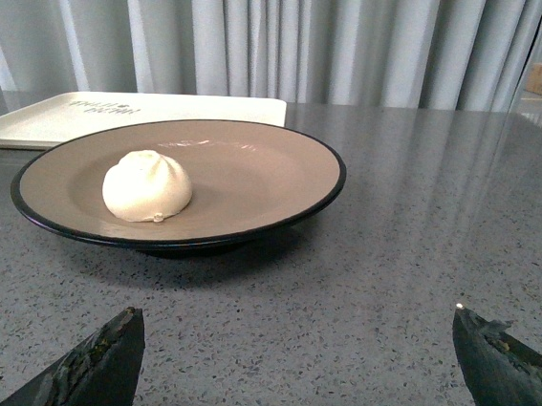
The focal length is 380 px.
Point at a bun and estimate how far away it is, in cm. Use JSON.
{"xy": [146, 186], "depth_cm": 23.1}
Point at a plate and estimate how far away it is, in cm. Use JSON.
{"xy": [269, 172], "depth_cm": 30.7}
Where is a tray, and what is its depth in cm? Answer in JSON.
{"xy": [69, 118], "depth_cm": 56.4}
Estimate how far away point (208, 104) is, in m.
0.62
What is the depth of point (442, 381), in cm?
16.9
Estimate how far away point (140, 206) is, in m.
0.23
